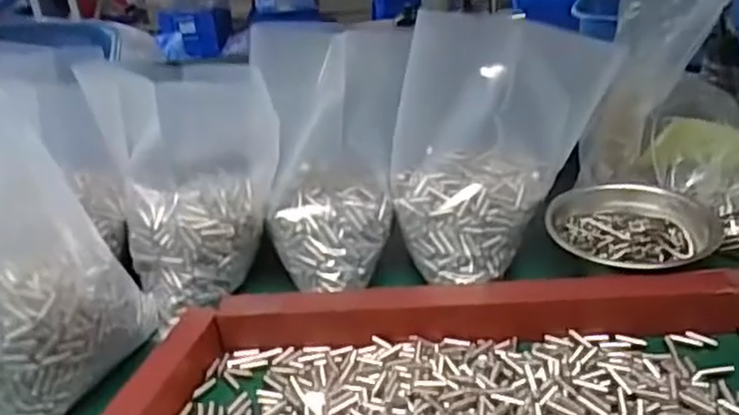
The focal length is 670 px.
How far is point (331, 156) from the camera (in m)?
0.507
